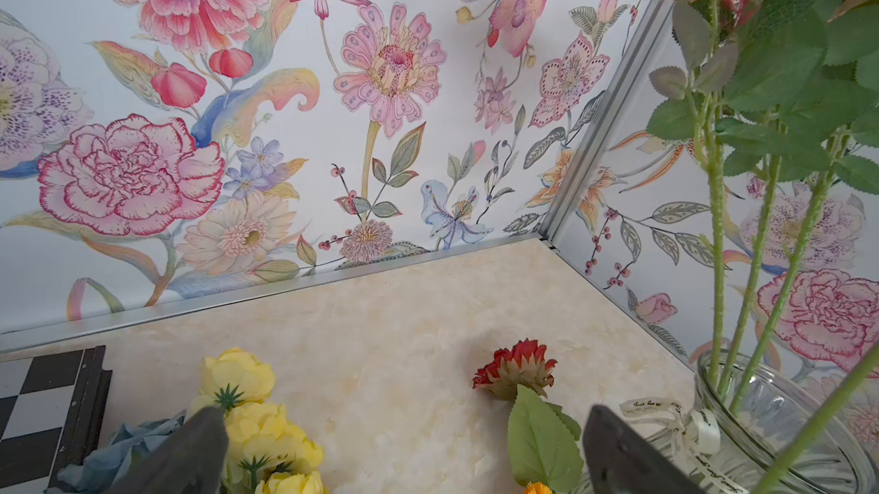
Compared with the jaws, the vase at (834, 477) is off to the right.
The vertical component of the vase at (834, 477)'s offset from the gripper axis, in the wrist image, is 5.8 inches down.
Relative to the gripper, the red bloom at (521, 366) is on the right.
Along where the gripper points, the separation between its tips and the red bloom at (521, 366) is 9.4 inches.
